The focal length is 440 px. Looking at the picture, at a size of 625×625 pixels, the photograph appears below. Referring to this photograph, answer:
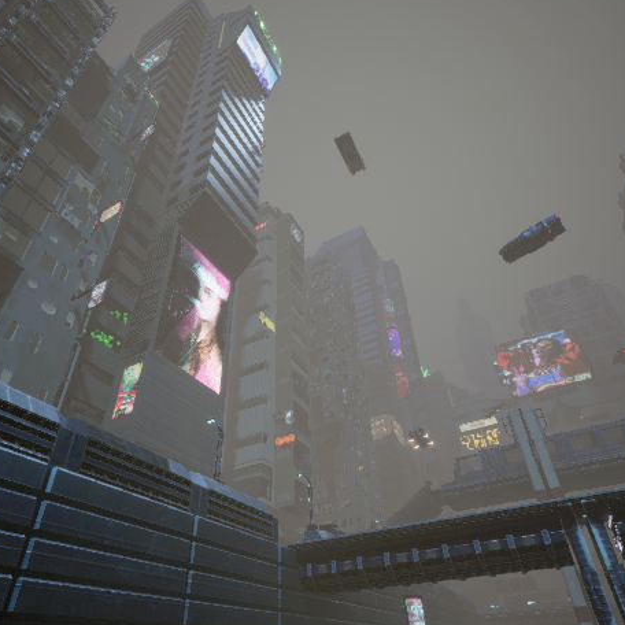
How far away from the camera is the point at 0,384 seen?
12.5m

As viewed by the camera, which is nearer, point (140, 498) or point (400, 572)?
point (140, 498)

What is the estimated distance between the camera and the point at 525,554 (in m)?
16.8

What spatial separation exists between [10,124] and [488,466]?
160 feet

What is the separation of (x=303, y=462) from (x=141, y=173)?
41.8 meters

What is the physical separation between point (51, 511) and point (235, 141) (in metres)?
51.5

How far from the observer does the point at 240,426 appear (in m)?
61.8

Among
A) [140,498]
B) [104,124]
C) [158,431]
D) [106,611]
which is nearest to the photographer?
[106,611]

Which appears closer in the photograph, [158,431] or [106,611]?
[106,611]

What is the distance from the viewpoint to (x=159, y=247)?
137 ft

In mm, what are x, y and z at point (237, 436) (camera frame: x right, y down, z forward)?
(-10693, 17916, 61025)

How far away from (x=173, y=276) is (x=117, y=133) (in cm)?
2325

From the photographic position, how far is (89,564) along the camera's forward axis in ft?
38.3

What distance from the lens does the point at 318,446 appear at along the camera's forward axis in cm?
7748

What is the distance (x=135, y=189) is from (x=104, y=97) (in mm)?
8925

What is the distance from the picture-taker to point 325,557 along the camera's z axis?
20168mm

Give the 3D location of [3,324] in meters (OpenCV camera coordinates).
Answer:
(-17.92, 0.79, 25.33)

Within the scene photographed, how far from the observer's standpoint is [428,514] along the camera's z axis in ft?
146

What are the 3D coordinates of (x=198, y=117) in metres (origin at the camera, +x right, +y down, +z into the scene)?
(-14.24, -23.84, 56.93)

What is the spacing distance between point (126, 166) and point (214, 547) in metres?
36.7

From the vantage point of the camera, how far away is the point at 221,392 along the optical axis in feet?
129

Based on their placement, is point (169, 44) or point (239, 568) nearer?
point (239, 568)

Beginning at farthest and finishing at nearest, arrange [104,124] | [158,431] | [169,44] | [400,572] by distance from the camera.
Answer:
[169,44]
[104,124]
[158,431]
[400,572]
